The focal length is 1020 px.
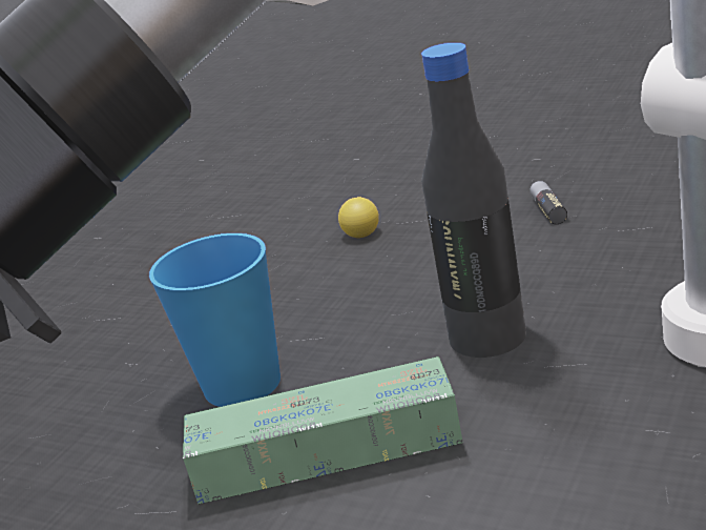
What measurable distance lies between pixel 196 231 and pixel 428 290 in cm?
32.2

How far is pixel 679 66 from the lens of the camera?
638 mm

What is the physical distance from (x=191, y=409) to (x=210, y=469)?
0.403 ft

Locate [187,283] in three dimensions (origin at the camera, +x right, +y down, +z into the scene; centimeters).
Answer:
(-13.0, 1.4, 79.2)

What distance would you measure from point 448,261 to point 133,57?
1.402ft

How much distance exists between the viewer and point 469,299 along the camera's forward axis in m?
0.751

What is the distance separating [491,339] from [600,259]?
16.4 centimetres

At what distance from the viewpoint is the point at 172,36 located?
1.197ft

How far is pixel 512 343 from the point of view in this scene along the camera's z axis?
2.534 feet

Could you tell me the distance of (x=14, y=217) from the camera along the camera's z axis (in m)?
0.346

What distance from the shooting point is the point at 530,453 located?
2.175ft

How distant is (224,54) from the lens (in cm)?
178.4

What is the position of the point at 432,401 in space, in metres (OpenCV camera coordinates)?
(0.052, 0.089, 0.667)

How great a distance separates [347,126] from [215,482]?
0.718 meters

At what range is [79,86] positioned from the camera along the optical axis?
344 millimetres

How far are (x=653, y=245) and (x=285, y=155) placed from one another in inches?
20.68

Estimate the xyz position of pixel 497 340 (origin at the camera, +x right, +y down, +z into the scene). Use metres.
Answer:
(0.108, 0.056, 0.766)

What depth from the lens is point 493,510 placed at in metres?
0.622
